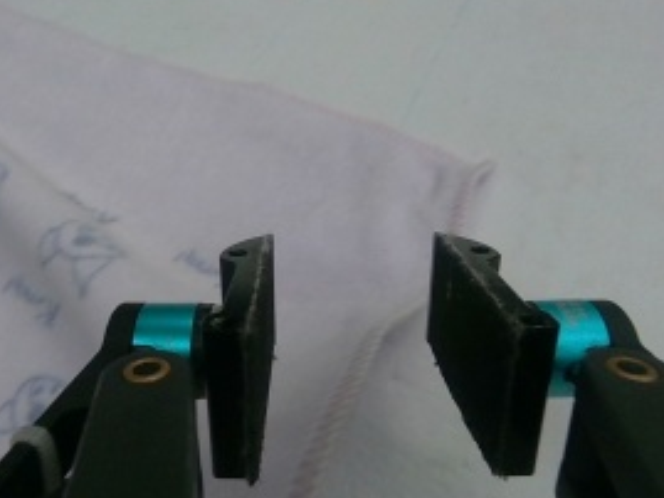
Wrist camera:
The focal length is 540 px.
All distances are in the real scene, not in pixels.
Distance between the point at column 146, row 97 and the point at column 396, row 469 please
0.176 m
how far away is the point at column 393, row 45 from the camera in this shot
0.229 m
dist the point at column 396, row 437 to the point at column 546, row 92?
0.143 m
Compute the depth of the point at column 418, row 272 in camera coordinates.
0.167 m
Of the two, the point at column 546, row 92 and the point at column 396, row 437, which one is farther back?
the point at column 546, row 92
